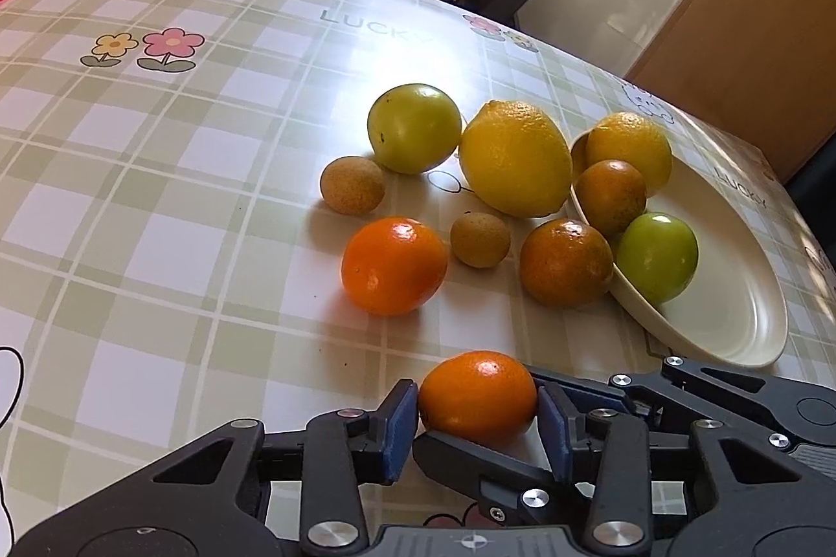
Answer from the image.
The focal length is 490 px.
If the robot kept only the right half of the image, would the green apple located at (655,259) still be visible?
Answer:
yes
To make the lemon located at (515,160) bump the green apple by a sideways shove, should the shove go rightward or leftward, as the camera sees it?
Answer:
rightward
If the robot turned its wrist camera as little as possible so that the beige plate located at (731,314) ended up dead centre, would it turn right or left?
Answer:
right
